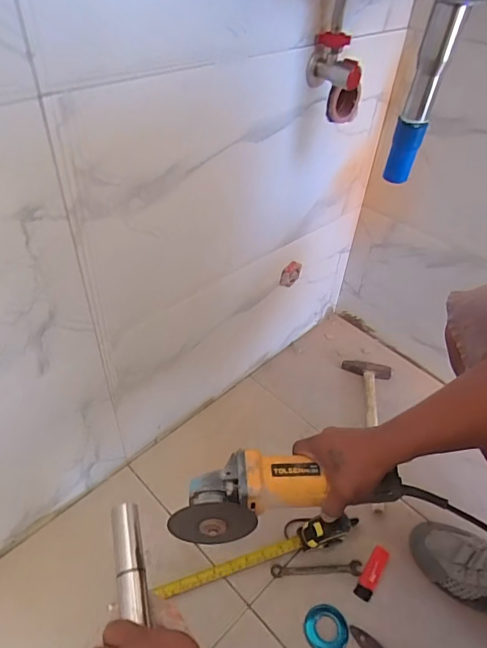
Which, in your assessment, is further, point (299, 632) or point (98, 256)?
point (299, 632)

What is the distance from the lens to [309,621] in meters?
0.63

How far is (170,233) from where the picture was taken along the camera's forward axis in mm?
584

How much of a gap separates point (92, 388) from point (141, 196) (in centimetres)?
27.4

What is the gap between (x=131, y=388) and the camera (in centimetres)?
68.7

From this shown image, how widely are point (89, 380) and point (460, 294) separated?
507mm

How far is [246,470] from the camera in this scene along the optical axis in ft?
1.75

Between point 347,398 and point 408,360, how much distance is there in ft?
0.58

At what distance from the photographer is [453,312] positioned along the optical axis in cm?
58.5

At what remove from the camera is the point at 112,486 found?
76.7cm

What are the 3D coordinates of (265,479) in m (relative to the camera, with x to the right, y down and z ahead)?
(0.026, 0.186, 0.536)

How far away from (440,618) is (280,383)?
462 mm

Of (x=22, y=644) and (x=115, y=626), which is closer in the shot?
(x=115, y=626)

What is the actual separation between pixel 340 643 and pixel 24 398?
21.01 inches

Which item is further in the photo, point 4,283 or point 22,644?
point 22,644

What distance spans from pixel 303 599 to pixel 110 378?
42.5cm

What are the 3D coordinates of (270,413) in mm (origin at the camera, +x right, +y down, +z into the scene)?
(55, 178, 898)

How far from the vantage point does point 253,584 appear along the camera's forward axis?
663 millimetres

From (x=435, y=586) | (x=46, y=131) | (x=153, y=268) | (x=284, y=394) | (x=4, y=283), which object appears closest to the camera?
(x=46, y=131)

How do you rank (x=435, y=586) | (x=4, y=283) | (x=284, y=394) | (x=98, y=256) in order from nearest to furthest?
1. (x=4, y=283)
2. (x=98, y=256)
3. (x=435, y=586)
4. (x=284, y=394)

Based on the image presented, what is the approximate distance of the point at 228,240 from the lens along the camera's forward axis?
0.69 m

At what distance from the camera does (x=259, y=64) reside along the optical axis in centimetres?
57.1

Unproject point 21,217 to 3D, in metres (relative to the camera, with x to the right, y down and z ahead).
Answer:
(-0.210, -0.101, 0.426)
